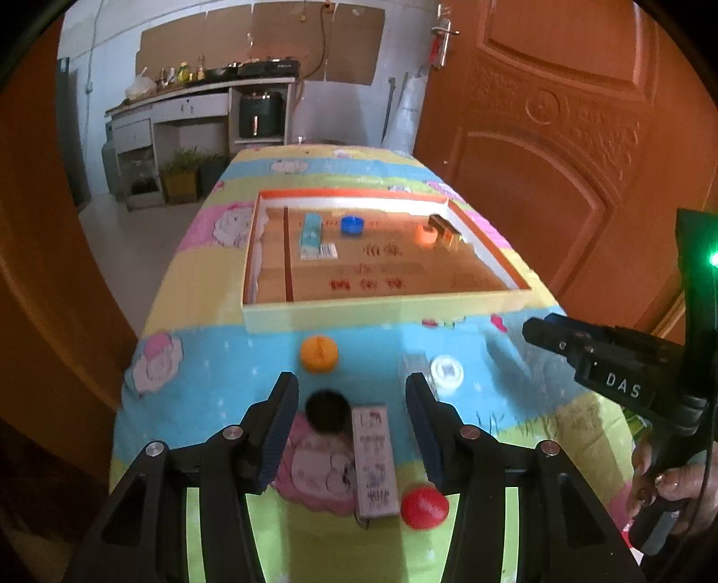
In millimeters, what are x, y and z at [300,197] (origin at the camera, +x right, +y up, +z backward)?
(-77, 155, -365)

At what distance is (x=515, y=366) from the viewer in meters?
0.231

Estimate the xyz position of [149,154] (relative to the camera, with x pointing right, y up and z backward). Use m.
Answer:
(-1.282, 0.955, -1.168)

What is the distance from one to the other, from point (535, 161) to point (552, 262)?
24.5cm

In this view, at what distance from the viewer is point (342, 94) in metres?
1.516

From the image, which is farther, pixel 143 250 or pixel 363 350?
pixel 143 250

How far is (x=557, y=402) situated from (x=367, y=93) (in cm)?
208.4

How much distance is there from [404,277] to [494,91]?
25.04 inches

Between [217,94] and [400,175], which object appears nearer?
[400,175]

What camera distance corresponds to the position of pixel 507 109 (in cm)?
47.5

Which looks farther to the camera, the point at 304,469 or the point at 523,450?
the point at 304,469

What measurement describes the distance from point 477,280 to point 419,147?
2.354ft

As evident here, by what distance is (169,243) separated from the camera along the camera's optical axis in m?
1.178

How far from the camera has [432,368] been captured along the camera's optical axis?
8.17 inches

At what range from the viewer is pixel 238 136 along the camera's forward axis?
1.305 m

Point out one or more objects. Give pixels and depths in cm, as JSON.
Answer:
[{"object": "black cap", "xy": [326, 411], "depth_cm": 17.5}, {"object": "flat white box", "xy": [375, 462], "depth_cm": 15.5}]

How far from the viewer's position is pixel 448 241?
36.0 centimetres

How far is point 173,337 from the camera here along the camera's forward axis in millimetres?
205
